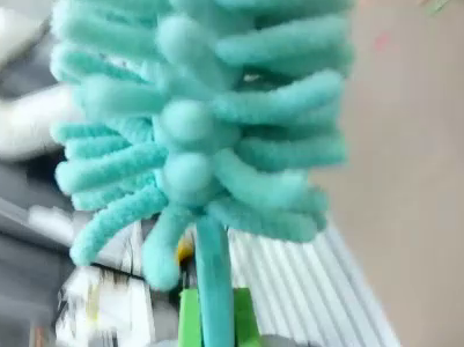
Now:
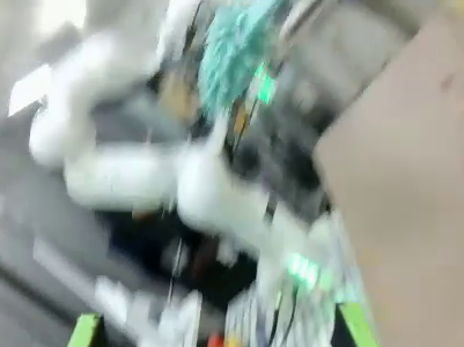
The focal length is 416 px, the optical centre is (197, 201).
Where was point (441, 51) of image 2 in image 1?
out of view
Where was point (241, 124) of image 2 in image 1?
hidden
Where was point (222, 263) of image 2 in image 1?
hidden
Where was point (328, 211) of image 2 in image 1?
hidden
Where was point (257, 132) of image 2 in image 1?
hidden
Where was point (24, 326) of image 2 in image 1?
out of view
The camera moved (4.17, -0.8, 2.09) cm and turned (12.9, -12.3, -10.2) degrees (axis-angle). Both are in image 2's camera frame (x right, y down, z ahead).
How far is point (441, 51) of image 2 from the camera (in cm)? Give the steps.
Same point in image 1: out of view, so can't triangulate
Depth by eye ~ 74.2 cm
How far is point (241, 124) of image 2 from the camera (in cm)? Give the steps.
Same point in image 1: hidden, so can't triangulate
Depth by eye ~ 239.7 cm
